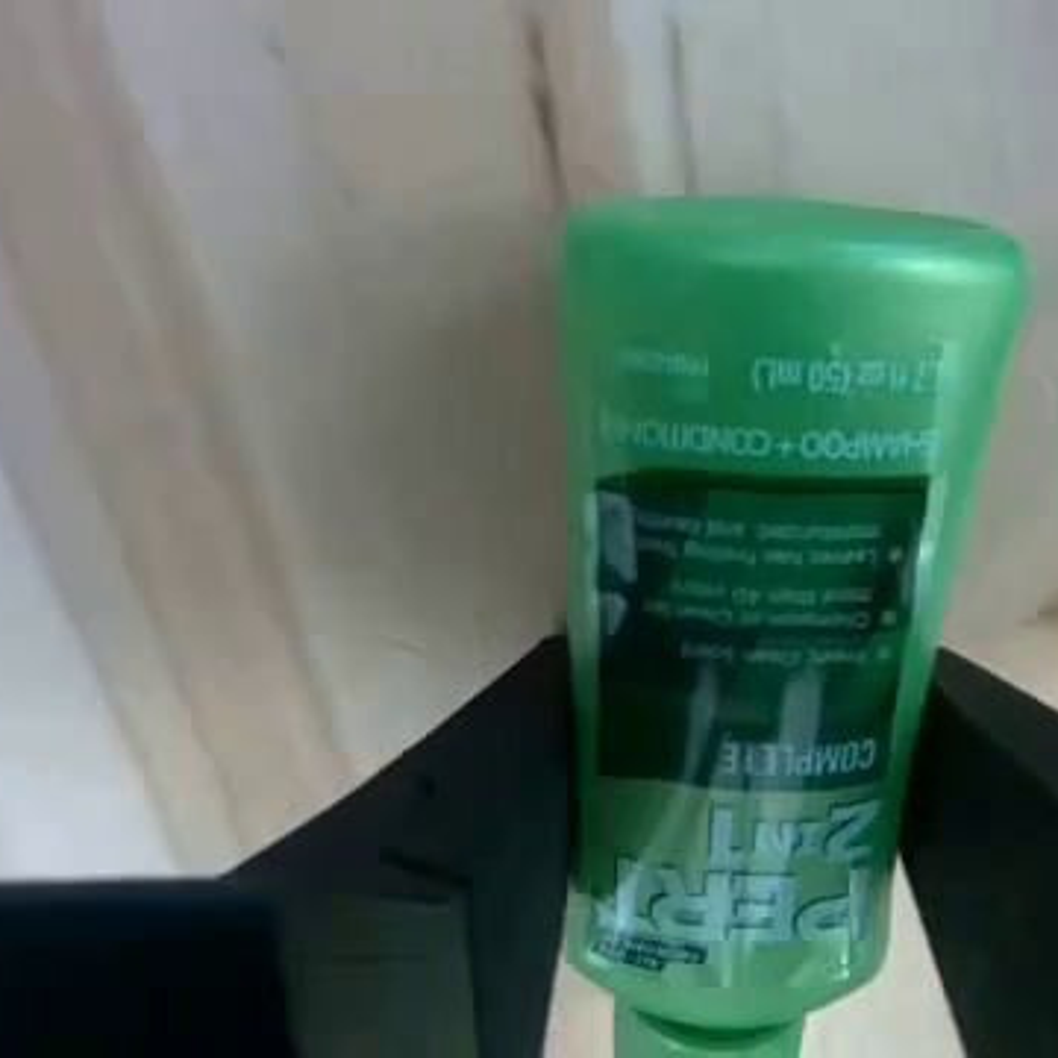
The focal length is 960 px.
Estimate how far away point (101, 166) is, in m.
0.082
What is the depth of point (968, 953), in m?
0.082
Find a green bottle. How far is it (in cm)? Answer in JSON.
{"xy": [786, 574], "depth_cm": 7.0}
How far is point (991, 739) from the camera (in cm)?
7.8
